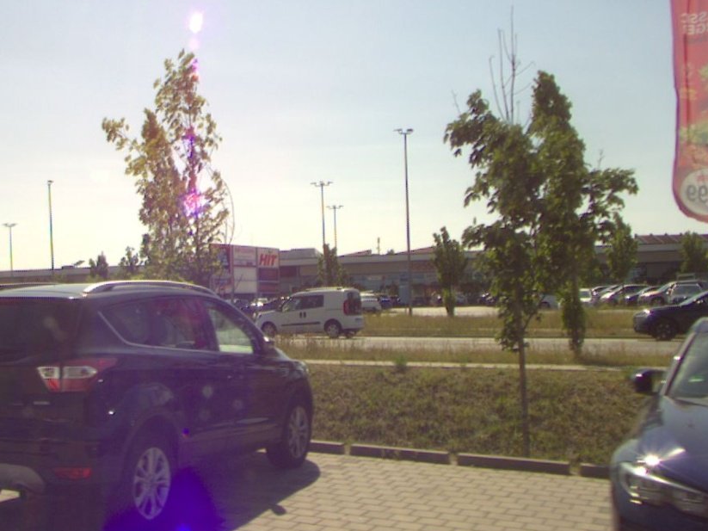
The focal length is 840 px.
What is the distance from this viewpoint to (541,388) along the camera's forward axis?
51.5ft

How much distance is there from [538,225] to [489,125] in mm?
1534

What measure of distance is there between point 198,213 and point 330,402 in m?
4.52

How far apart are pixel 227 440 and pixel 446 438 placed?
29.0 ft

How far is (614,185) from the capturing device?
468 inches

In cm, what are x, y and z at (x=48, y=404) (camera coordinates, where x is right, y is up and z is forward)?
(-187, -83, 495)

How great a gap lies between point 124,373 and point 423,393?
1120 cm

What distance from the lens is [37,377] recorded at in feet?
16.1

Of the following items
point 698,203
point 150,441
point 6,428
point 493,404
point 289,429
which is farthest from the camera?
point 493,404

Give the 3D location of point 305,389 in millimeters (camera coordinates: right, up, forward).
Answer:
(-482, -1172, 8322)

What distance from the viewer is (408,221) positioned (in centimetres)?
5047

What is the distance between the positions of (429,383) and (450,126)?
5223 millimetres

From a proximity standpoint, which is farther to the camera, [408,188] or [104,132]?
[408,188]

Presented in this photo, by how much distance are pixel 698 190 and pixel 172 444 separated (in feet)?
29.4

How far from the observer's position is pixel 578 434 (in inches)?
574

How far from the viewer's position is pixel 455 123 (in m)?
13.0

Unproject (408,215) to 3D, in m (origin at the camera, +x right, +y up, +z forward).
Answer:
(2.89, 2.72, 50.42)

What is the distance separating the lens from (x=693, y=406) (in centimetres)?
507

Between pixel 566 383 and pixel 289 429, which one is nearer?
pixel 289 429

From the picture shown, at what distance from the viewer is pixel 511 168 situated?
1110 centimetres

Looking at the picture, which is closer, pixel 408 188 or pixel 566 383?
pixel 566 383

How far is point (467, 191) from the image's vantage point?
43.2 feet

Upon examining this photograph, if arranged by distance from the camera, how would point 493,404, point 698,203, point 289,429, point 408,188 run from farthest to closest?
point 408,188, point 493,404, point 698,203, point 289,429
